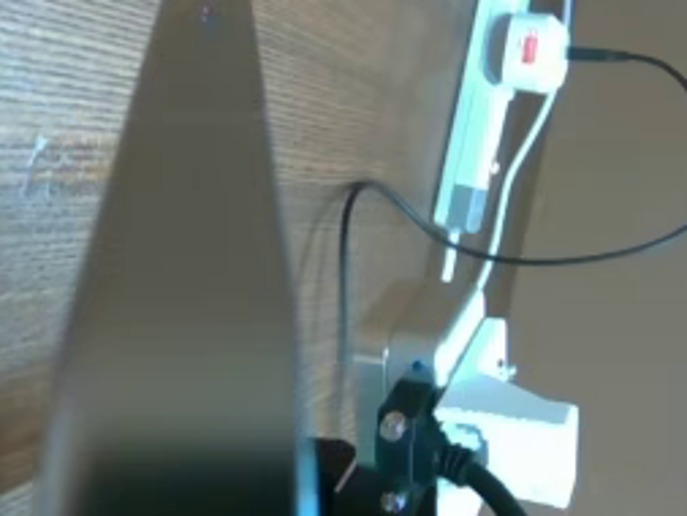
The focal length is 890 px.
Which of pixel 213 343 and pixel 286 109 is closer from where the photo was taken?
pixel 213 343

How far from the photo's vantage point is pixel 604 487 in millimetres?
993

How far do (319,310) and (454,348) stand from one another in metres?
0.23

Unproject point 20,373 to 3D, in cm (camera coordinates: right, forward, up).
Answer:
(-9.1, 23.7, -3.3)

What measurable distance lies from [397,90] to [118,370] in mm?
448

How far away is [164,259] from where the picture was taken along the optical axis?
62 millimetres

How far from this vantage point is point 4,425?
23.5 centimetres

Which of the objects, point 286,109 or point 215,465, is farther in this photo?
point 286,109

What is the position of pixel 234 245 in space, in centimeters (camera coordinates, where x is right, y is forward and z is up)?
(-0.8, 6.4, 0.1)

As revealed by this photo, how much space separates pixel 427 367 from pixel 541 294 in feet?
2.65

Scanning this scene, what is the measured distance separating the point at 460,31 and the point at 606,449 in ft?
1.90

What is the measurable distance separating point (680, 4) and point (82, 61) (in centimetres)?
83.4

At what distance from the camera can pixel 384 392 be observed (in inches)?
8.63

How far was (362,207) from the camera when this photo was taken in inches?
18.80

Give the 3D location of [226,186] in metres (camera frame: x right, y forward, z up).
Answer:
(-0.010, 0.070, 0.006)

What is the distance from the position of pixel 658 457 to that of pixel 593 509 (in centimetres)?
8.7

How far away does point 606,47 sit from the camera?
3.115 feet

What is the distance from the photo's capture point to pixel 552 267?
994 mm

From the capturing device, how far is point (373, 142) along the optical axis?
46.9cm

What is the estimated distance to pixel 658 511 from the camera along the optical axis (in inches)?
38.75
